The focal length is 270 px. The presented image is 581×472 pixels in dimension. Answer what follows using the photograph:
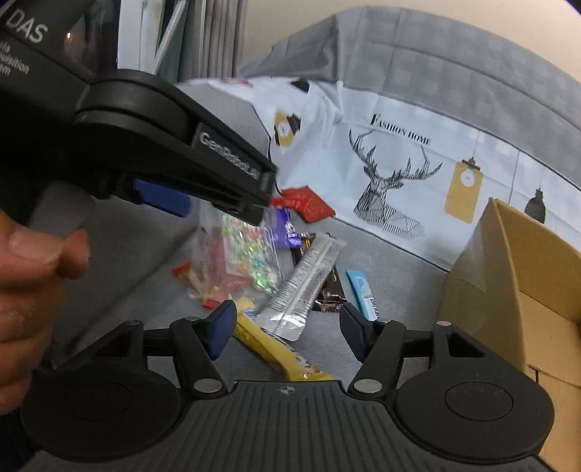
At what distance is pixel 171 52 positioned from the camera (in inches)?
23.24

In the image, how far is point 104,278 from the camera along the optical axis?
212 millimetres

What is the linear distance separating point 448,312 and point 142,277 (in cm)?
34.5

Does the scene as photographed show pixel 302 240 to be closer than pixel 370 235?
Yes

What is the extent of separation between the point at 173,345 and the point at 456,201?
1.688 ft

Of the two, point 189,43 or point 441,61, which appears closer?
point 441,61

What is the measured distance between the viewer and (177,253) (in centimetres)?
29.9

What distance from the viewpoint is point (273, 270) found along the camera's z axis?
313mm

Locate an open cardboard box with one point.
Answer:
(508,275)

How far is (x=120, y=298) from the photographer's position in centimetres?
23.6

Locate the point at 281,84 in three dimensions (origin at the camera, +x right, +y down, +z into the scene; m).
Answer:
(-0.014, -0.317, 0.476)

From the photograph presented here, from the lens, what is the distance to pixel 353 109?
0.512m

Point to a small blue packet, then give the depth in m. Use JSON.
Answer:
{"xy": [363, 290], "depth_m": 0.319}

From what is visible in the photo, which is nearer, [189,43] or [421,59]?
[421,59]

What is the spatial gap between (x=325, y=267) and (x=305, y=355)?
10.8cm

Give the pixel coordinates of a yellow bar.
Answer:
[280,350]

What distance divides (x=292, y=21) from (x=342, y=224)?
738 millimetres

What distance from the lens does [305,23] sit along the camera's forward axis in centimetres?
65.2

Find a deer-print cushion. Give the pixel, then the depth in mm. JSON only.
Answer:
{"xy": [391, 181], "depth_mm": 477}

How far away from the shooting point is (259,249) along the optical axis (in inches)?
12.33

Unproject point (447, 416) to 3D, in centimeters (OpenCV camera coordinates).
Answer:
(3.3, 3.6, 4.1)
